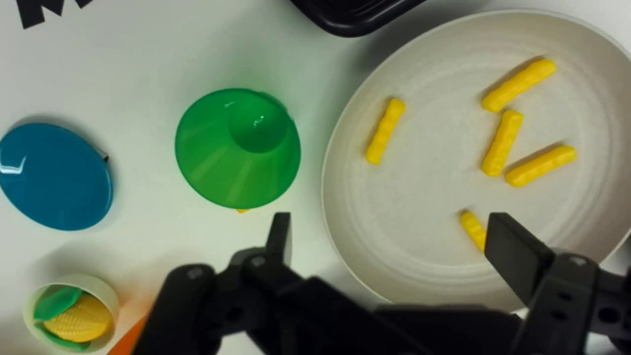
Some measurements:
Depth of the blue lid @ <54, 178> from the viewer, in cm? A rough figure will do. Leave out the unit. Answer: 31
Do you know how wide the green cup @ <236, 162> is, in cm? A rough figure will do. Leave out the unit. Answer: 9
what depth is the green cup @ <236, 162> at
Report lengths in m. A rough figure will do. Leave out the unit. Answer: 0.28
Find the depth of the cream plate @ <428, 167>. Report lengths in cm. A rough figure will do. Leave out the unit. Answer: 30
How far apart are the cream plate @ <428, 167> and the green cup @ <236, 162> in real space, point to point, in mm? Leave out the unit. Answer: 158
